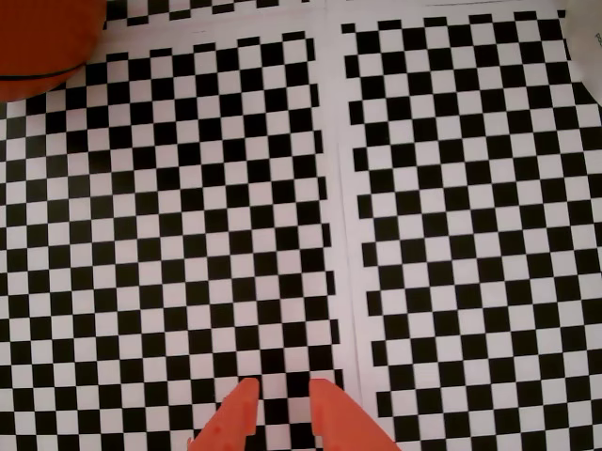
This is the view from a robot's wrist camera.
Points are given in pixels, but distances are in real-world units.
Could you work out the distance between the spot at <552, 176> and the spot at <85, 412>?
15.8 cm.
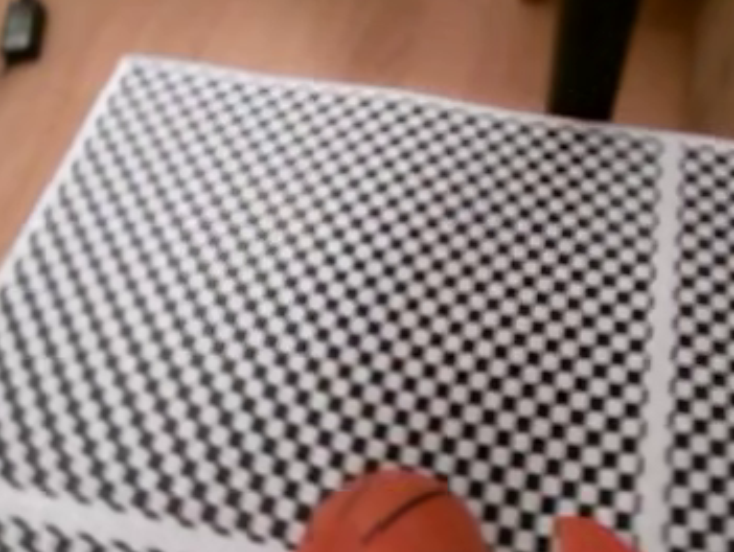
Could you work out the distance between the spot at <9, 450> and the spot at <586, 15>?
27.9 cm.
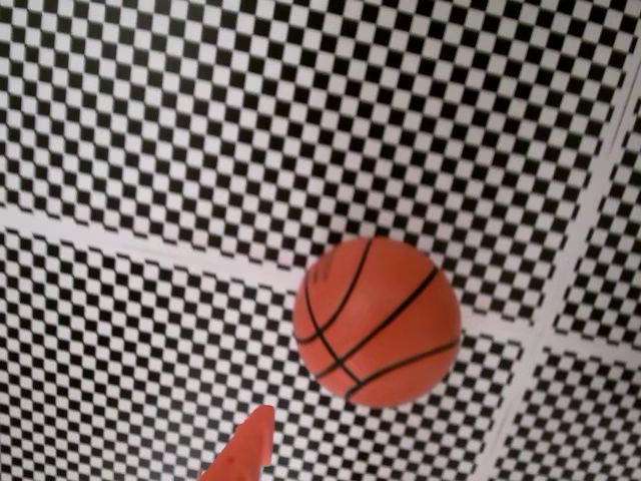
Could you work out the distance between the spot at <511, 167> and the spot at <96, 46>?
18.3 cm.
